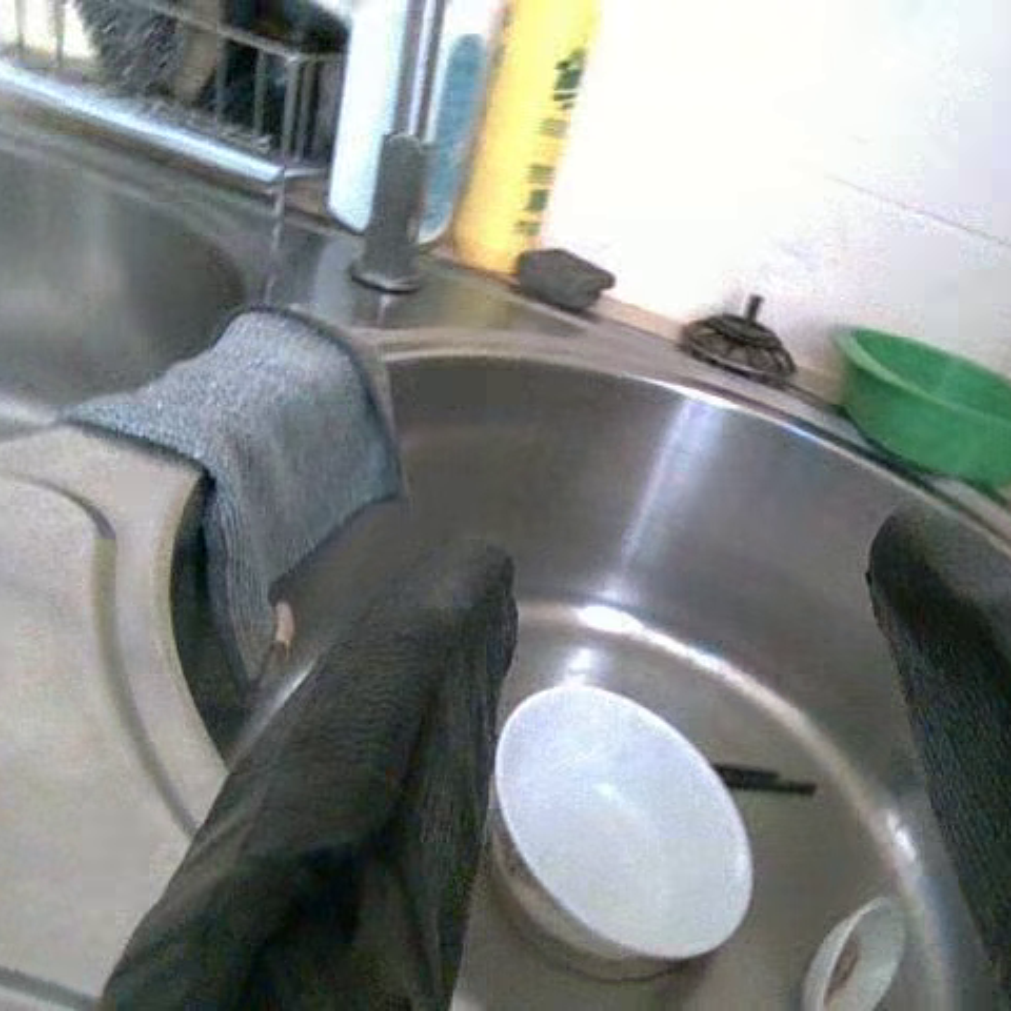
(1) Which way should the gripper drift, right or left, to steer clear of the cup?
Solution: left
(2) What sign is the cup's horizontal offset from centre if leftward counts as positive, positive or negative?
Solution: negative
